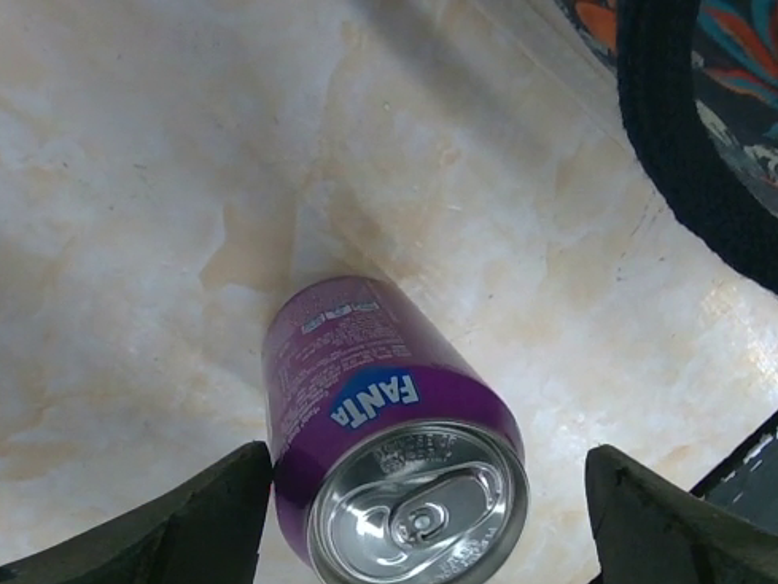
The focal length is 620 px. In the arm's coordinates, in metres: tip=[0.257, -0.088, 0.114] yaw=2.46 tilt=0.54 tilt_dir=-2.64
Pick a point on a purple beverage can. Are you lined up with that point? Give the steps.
Purple beverage can: pixel (403, 484)
Going straight down, the gripper lands at: (430, 462)
Gap right in the image ≈ -0.008 m
Gap up in the image ≈ 0.002 m
Image right, in the arm's axes = (cos(yaw), sin(yaw)) = (cos(2.46), sin(2.46)) = (-0.777, 0.630)
Image up, in the arm's axes = (-sin(yaw), cos(yaw)) = (-0.630, -0.777)
Move = gap right × image right + gap up × image up = -0.008 × (-0.777, 0.630) + 0.002 × (-0.630, -0.777) = (0.005, -0.007) m
Target = tip + move = (0.257, -0.088) + (0.005, -0.007) = (0.262, -0.095) m
Distance to move = √(0.005² + (-0.007)²) = 0.009 m
Lined up (within 0.02 m)? 0.009 < 0.02, so yes
